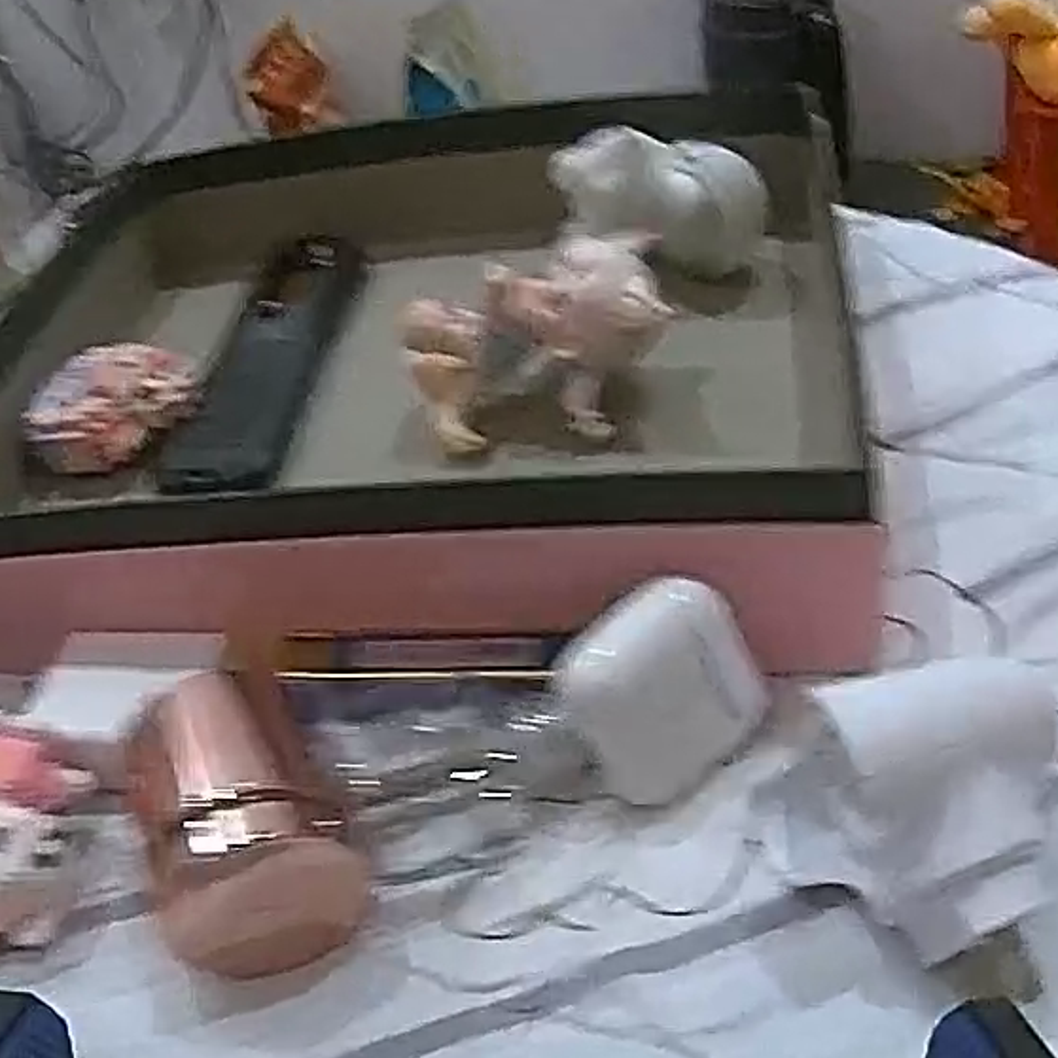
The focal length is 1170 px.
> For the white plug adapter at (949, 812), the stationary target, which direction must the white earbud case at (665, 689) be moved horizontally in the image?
Right.
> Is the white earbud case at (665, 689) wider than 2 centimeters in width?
Yes.
